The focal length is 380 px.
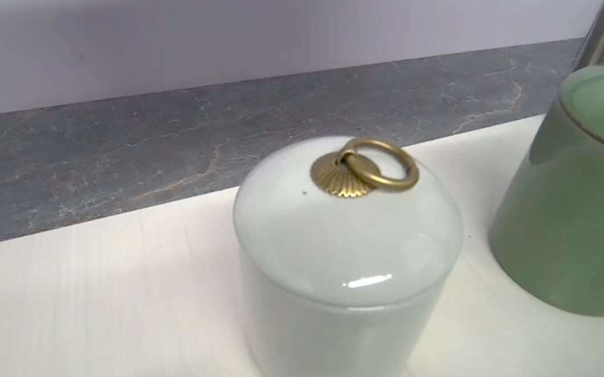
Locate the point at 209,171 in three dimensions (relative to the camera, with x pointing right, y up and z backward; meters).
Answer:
(-0.091, 0.014, -0.372)

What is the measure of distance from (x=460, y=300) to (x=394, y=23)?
0.47 metres

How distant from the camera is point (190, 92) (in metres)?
0.49

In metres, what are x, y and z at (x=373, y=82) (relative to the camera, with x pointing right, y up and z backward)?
(0.091, 0.126, -0.524)

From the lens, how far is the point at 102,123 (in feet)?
1.41

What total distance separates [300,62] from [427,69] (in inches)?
6.83

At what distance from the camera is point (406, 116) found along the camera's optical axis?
46.4cm

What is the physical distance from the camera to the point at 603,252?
171mm

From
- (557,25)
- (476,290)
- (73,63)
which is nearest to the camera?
(476,290)

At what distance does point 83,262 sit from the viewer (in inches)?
7.86

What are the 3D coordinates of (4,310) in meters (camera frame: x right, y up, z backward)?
(-0.149, -0.057, -0.174)

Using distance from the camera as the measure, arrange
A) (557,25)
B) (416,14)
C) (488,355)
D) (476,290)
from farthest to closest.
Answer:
(557,25) → (416,14) → (476,290) → (488,355)

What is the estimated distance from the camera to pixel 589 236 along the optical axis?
169 mm

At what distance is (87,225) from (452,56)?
1.775ft

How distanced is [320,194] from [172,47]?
445 millimetres

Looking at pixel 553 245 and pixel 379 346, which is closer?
pixel 379 346

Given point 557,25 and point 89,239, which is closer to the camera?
point 89,239

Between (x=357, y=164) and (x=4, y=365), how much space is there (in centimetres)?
17.4

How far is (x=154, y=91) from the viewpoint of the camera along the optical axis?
0.52m

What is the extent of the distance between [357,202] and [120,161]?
33.1 centimetres

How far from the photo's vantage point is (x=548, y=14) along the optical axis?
668 mm

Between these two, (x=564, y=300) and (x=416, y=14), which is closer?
(x=564, y=300)

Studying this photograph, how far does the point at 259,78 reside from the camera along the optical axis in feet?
1.82
